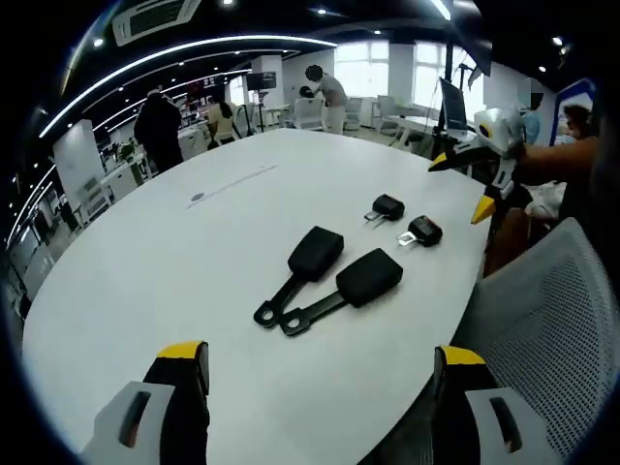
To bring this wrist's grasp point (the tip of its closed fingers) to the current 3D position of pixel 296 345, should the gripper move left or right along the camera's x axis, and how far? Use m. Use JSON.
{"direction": "left", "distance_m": 0.026}

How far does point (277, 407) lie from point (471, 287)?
28.0 cm

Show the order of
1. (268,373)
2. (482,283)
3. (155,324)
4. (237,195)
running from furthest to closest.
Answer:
(237,195), (482,283), (155,324), (268,373)

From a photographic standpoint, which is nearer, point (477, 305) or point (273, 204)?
point (477, 305)

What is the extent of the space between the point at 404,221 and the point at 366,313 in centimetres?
18.4

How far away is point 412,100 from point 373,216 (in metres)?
4.357

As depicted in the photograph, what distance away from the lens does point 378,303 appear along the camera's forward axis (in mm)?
223

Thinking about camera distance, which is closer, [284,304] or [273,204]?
[284,304]

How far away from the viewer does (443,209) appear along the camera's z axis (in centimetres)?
34.9

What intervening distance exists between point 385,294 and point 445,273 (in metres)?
0.100

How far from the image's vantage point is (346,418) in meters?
0.137

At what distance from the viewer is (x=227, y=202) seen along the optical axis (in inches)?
15.09

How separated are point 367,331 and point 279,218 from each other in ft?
0.748

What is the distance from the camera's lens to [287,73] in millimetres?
3459

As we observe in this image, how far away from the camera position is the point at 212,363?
0.568 ft

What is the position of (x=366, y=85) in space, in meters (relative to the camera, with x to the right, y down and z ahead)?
(1.046, -3.516, 3.371)

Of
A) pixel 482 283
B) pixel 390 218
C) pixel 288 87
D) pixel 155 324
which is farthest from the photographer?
pixel 288 87

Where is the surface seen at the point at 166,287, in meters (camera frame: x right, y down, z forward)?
(-0.229, 0.061, 0.242)

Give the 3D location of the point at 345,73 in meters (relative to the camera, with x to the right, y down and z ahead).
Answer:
(0.605, -3.948, 3.395)

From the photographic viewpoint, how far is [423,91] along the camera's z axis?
281.7 centimetres

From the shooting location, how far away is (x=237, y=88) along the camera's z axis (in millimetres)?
3230

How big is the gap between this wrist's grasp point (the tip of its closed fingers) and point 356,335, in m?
0.095

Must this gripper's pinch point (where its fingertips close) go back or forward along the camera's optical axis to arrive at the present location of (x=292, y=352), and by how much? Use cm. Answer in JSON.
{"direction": "forward", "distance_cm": 7.2}

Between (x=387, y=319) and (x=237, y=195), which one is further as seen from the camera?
(x=237, y=195)

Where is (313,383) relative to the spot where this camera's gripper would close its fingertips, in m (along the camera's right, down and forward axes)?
(-0.009, 0.071, 0.049)

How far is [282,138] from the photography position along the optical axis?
2.298ft

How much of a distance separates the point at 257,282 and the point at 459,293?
10.50 inches
